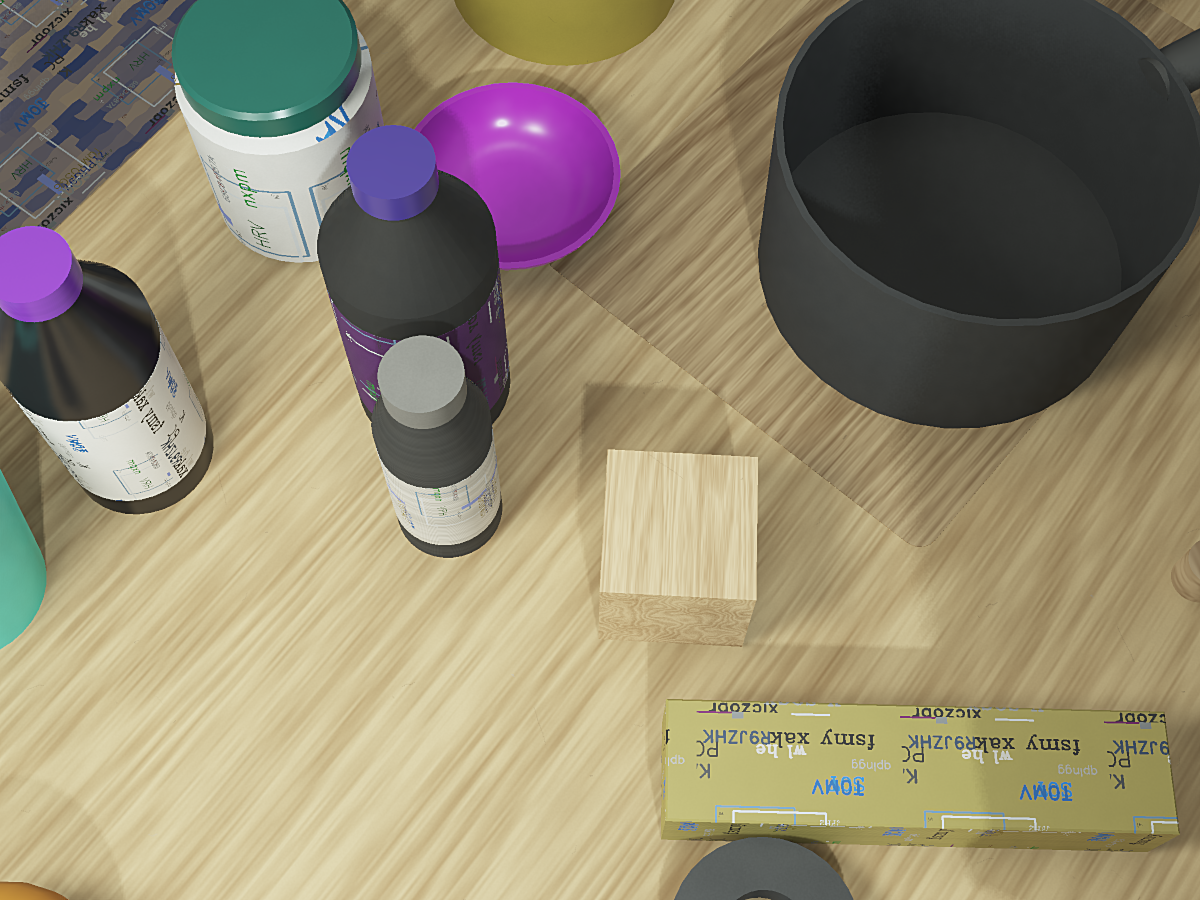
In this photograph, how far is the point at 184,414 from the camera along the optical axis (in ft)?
2.016

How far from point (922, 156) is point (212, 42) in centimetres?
32.0

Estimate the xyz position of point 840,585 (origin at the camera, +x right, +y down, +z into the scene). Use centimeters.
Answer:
(9.8, 5.5, 63.7)

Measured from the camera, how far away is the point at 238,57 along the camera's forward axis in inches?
24.07

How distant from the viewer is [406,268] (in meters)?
0.545

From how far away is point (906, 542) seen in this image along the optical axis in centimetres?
64.5

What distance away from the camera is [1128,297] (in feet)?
1.916

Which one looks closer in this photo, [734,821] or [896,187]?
[734,821]

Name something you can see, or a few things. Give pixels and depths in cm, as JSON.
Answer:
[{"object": "jar", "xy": [274, 112], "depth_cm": 60.1}, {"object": "bowl", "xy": [529, 166], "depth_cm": 71.5}]

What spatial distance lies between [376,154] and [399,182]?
14 mm

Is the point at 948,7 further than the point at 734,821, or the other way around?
the point at 948,7

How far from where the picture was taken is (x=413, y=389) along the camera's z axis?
53.5cm

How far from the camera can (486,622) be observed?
24.77 inches

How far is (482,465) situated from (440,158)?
0.192 meters

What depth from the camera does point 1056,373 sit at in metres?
0.630

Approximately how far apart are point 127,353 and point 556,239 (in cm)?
21.4

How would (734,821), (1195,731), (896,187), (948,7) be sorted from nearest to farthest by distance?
(734,821) → (1195,731) → (948,7) → (896,187)

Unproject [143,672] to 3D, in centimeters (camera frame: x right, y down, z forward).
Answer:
(-18.2, 8.9, 62.0)
